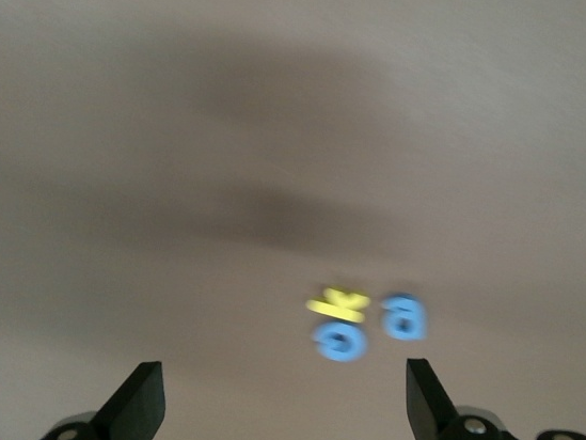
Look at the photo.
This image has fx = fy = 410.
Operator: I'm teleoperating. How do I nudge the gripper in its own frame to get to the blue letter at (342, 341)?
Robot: right: 3.4 centimetres, down: 4.5 centimetres, forward: 12.9 centimetres
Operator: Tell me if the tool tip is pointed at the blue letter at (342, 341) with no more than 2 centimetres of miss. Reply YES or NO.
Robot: NO
